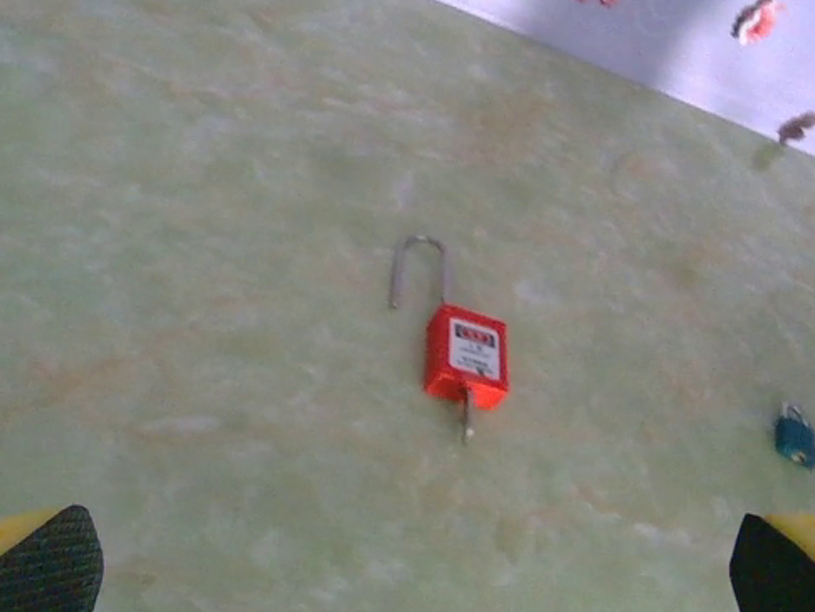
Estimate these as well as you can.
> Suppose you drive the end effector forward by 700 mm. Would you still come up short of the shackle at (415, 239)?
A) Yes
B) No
B
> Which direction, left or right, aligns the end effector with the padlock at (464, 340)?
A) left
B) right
B
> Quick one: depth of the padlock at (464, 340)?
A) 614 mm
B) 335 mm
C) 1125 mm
B
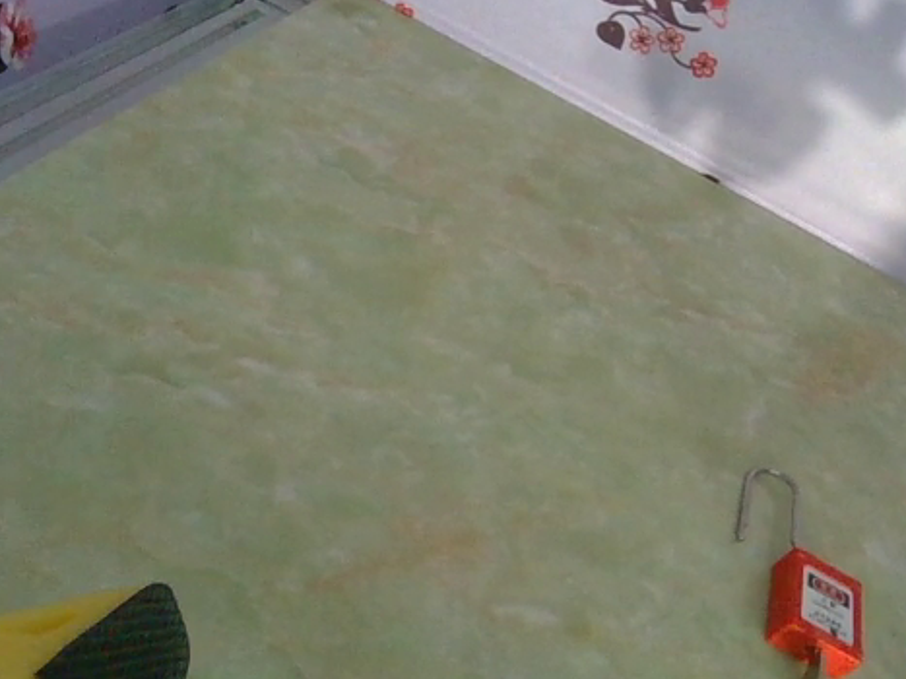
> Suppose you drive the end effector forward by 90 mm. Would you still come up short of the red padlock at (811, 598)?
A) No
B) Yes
B
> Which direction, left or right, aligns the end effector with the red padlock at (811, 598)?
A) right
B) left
A
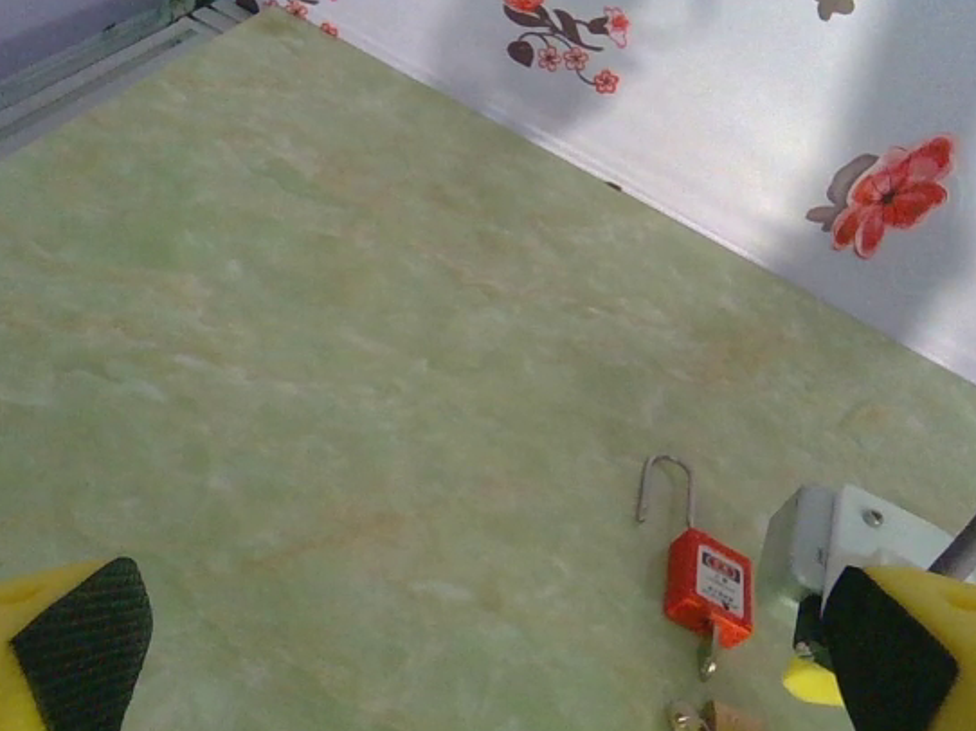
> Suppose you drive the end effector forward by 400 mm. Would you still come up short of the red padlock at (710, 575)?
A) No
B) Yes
A
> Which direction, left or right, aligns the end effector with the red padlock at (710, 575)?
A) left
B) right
B
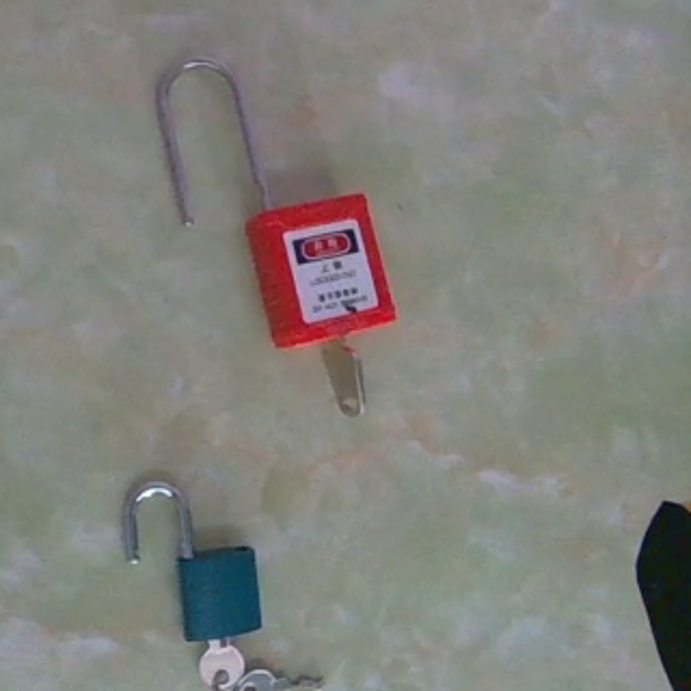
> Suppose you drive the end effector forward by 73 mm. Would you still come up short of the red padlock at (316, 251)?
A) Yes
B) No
A
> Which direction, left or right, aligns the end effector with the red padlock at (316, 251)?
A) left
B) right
B
